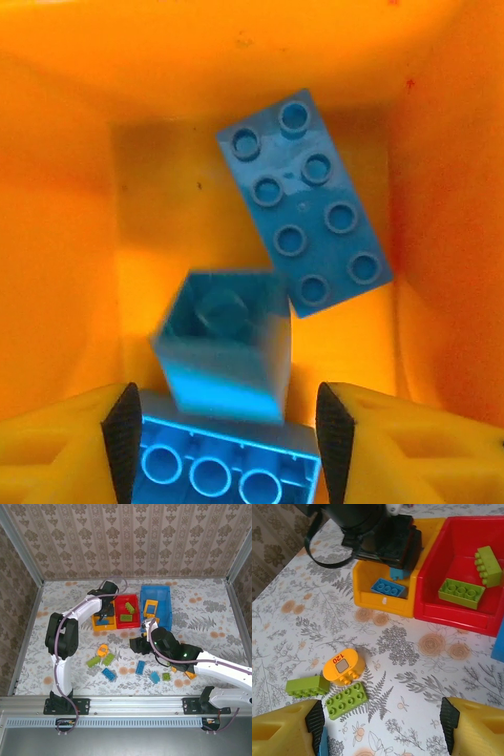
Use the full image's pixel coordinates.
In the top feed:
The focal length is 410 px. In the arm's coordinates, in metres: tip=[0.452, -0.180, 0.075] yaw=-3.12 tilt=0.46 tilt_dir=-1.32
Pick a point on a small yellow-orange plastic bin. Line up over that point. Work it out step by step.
Small yellow-orange plastic bin: pixel (18, 242)
Spot straight below the gripper: (231, 393)
Offset right in the picture ≈ -0.047 m
Offset up in the picture ≈ 0.038 m
Picture right, in the arm's axes = (cos(yaw), sin(yaw)) = (cos(-3.12), sin(-3.12)) = (-1.000, -0.022)
Picture up, in the arm's axes = (-sin(yaw), cos(yaw)) = (0.022, -1.000)
Move = offset right × picture right + offset up × picture up = -0.047 × (-1.000, -0.022) + 0.038 × (0.022, -1.000) = (0.048, -0.037) m
New position = tip + move = (0.452, -0.180) + (0.048, -0.037) = (0.500, -0.217) m
Length of the move = √(0.048² + (-0.037)²) = 0.061 m
Lined up already (within 0.02 m)? 0.061 ≥ 0.02, so no
